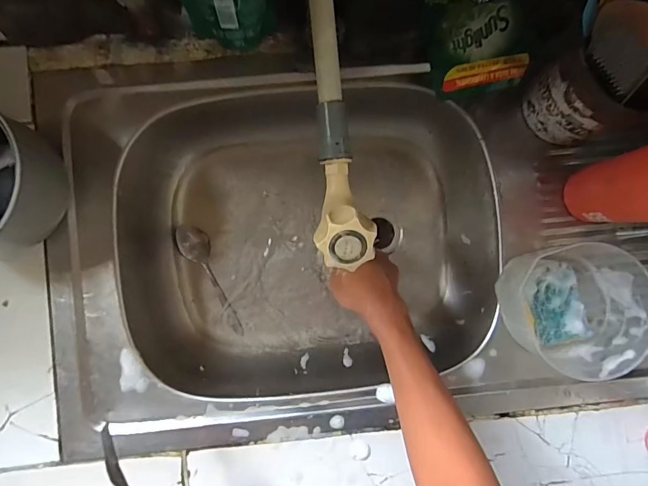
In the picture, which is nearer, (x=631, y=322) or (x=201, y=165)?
(x=631, y=322)

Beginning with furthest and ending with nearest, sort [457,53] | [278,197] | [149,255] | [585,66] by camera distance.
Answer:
[278,197] > [149,255] > [457,53] > [585,66]

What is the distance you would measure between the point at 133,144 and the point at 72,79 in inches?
4.06

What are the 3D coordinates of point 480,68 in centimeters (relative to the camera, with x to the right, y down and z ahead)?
(17.5, -19.4, 41.8)

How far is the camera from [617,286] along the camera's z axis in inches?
17.24

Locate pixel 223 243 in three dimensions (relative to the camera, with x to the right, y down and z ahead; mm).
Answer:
(-149, -1, 576)

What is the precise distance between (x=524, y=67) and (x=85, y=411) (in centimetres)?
64.0

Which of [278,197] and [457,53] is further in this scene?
[278,197]

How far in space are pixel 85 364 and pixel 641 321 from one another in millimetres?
638

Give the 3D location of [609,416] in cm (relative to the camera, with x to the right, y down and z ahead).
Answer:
(34.5, 20.9, 45.3)

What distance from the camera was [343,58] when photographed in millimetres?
454

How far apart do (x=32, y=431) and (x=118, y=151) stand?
0.342 metres

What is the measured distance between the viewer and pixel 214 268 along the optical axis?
22.62 inches

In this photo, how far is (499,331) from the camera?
466mm

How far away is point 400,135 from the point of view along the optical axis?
0.571 m

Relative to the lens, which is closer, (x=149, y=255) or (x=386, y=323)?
(x=386, y=323)

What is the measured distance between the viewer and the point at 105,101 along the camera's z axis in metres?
0.473

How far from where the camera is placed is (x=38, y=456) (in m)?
0.462

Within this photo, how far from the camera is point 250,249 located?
578 millimetres

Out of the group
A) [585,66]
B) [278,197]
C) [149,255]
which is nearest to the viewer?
[585,66]

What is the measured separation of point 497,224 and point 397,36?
0.259 meters

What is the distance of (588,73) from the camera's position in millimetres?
350

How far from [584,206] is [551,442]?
28.4 cm
